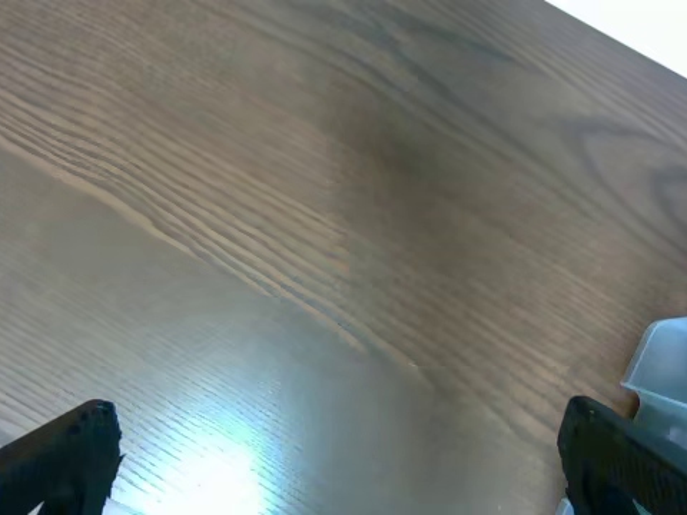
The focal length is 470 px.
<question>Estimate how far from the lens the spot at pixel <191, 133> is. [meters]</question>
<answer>About 0.388 m</answer>
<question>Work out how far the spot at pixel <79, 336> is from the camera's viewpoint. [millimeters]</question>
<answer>About 361 mm</answer>
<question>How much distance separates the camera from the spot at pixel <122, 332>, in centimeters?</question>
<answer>About 36.4 cm</answer>
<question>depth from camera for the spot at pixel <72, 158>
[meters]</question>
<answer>About 0.379 m</answer>
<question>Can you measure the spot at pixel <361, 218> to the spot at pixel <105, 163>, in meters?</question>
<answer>About 0.218 m</answer>
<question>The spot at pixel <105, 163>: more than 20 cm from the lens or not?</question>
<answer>Yes</answer>
